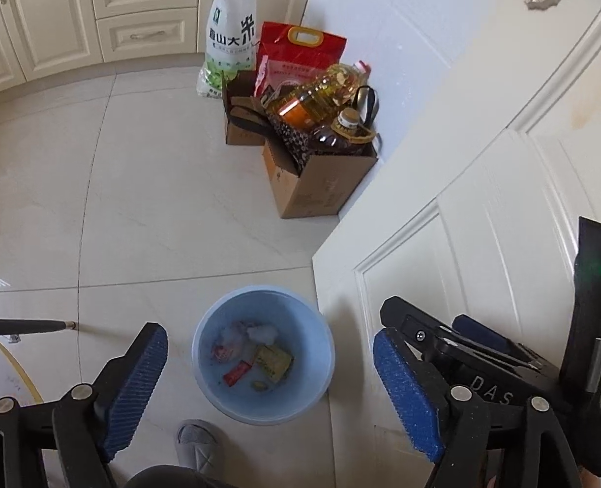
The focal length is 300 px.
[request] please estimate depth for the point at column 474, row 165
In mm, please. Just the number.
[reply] 322
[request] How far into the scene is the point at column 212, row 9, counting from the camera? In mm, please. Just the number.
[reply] 769
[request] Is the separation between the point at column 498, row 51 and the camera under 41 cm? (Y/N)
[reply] Y
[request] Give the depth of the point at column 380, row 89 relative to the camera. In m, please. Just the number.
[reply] 0.692
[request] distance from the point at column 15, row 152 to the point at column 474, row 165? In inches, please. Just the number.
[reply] 56.1
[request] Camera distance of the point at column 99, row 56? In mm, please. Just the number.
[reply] 958
